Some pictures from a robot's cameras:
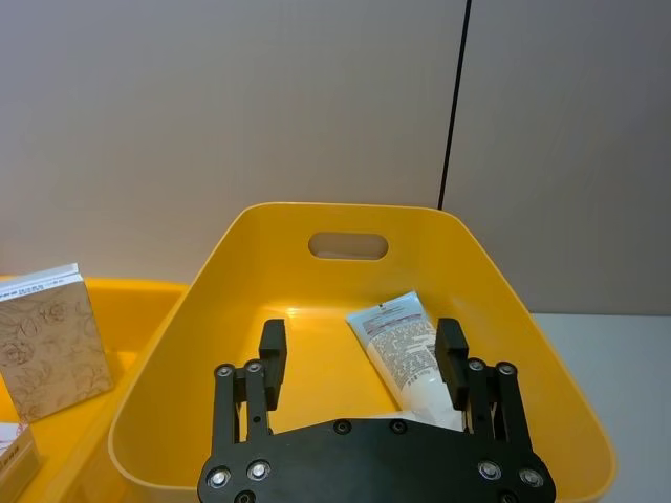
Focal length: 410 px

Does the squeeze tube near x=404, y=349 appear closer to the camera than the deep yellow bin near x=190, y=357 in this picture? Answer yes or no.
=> no
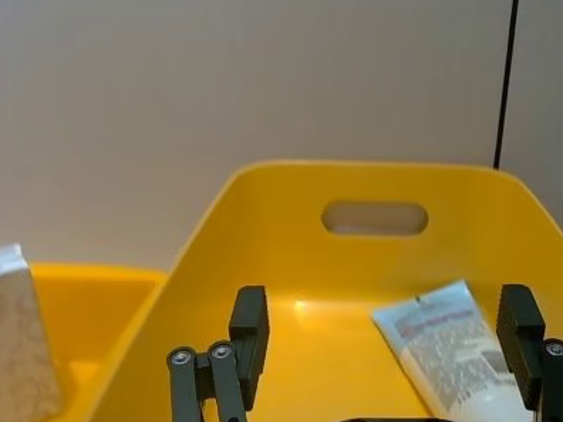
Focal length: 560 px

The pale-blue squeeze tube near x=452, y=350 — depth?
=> The pale-blue squeeze tube near x=452, y=350 lies at roughly 32.8 cm from the camera.
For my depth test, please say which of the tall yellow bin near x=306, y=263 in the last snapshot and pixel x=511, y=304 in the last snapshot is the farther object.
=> Comparing the tall yellow bin near x=306, y=263 in the last snapshot with pixel x=511, y=304 in the last snapshot, the object at greater depth is the tall yellow bin near x=306, y=263 in the last snapshot.
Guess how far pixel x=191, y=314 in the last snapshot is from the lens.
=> The camera's distance to pixel x=191, y=314 in the last snapshot comes out to 29.6 cm.
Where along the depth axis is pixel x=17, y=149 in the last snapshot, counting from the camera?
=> The z-distance from the camera to pixel x=17, y=149 in the last snapshot is 43.2 cm.
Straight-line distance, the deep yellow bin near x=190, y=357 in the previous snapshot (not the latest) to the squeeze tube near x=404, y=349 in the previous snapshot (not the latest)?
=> Measured point to point, the deep yellow bin near x=190, y=357 in the previous snapshot (not the latest) and the squeeze tube near x=404, y=349 in the previous snapshot (not the latest) are 16.3 cm apart.
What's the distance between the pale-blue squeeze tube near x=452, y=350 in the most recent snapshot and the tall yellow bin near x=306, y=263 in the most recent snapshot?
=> The segment joining the pale-blue squeeze tube near x=452, y=350 in the most recent snapshot and the tall yellow bin near x=306, y=263 in the most recent snapshot has a length of 14.1 cm.
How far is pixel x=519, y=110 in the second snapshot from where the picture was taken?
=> The depth of pixel x=519, y=110 in the second snapshot is 37.1 cm.
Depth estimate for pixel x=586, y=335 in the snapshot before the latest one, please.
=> Judging by eye, pixel x=586, y=335 in the snapshot before the latest one is 41.9 cm from the camera.
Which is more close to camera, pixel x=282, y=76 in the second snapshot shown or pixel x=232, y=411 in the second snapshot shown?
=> Depth-wise, of pixel x=282, y=76 in the second snapshot shown and pixel x=232, y=411 in the second snapshot shown, the nearer is pixel x=232, y=411 in the second snapshot shown.
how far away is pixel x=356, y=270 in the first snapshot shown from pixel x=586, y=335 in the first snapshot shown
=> The distance of pixel x=586, y=335 in the first snapshot shown from pixel x=356, y=270 in the first snapshot shown is about 24.5 cm.
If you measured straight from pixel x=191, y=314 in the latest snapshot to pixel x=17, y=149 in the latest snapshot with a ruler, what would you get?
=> Pixel x=17, y=149 in the latest snapshot lies at a distance from pixel x=191, y=314 in the latest snapshot of about 22.2 cm.
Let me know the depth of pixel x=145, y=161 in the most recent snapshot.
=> Relative to the camera, pixel x=145, y=161 in the most recent snapshot sits at a depth of 42.3 cm.
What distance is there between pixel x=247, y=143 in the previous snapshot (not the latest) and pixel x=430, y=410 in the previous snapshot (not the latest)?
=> The 3D distance between pixel x=247, y=143 in the previous snapshot (not the latest) and pixel x=430, y=410 in the previous snapshot (not the latest) comes to 26.6 cm.
